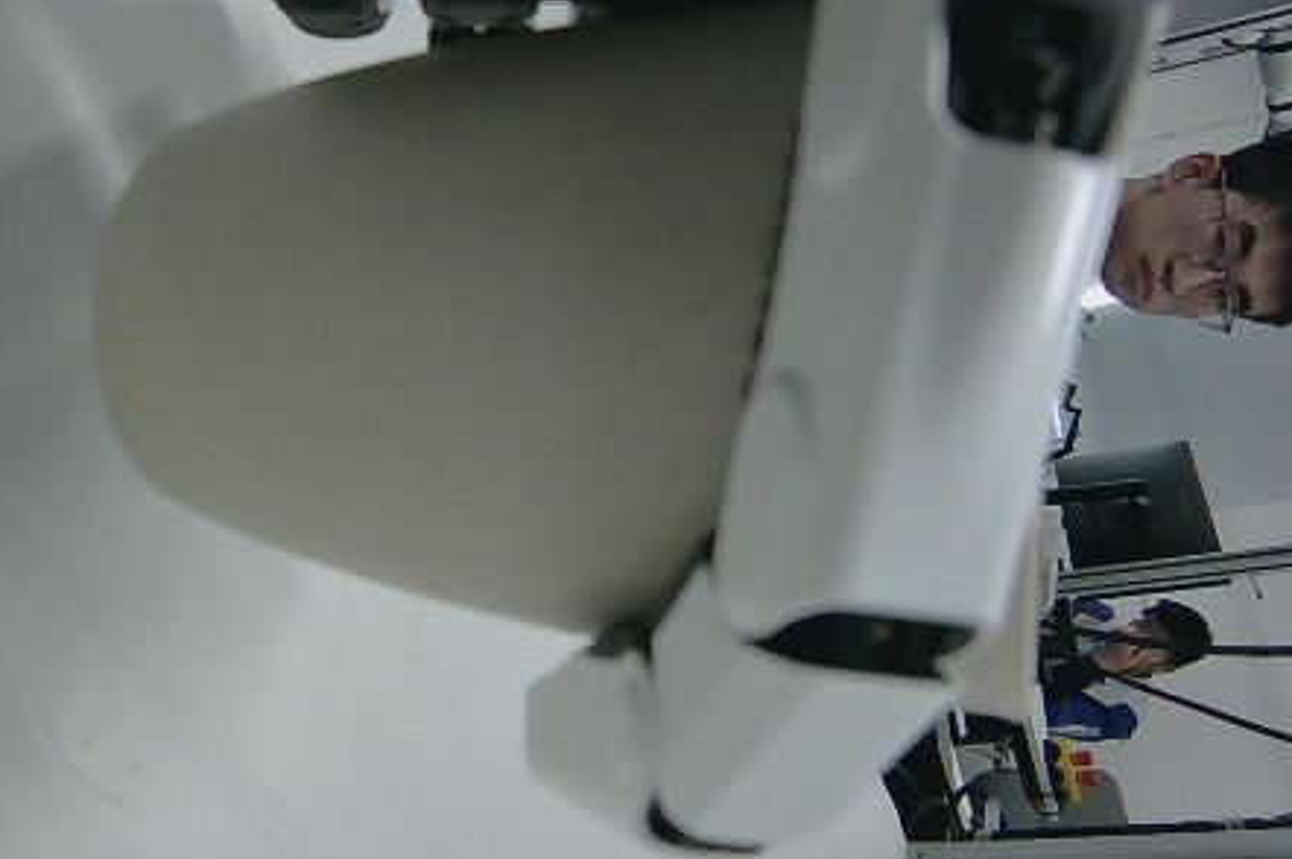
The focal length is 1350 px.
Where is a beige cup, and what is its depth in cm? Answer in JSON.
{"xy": [445, 343], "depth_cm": 11.5}
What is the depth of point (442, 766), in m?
0.304
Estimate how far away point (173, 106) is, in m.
0.256
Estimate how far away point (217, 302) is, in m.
0.132
